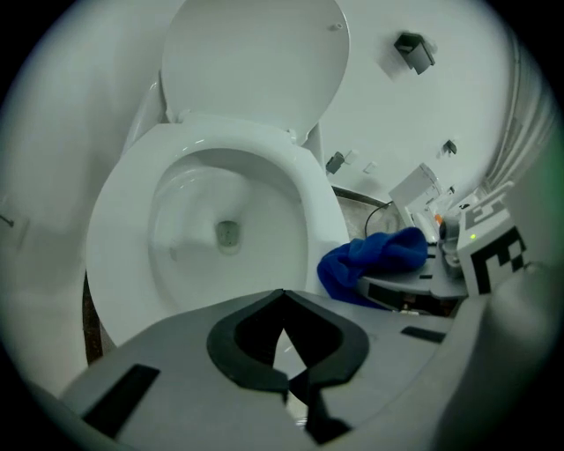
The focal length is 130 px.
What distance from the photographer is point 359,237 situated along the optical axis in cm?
97.1

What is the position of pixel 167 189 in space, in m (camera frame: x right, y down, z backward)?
(-0.245, -0.076, -0.229)

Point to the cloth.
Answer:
[371,260]

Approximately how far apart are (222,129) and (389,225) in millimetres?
1177

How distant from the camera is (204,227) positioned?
334 millimetres

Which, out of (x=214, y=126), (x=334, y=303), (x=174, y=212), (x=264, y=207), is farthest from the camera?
(x=264, y=207)

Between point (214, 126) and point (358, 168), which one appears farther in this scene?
point (358, 168)

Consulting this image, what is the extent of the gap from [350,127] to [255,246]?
783 millimetres

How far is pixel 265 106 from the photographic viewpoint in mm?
236

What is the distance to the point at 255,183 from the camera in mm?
336

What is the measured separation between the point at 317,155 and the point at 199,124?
0.882ft

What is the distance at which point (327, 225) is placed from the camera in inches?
8.59

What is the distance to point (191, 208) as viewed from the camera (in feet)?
0.949

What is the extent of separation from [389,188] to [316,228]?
1.467 m

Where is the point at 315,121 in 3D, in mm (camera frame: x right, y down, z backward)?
(81, -255, -272)

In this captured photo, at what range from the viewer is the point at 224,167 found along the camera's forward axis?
0.956 ft

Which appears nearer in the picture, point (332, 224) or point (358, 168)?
point (332, 224)

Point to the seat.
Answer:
[115,230]

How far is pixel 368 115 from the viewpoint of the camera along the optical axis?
520 mm
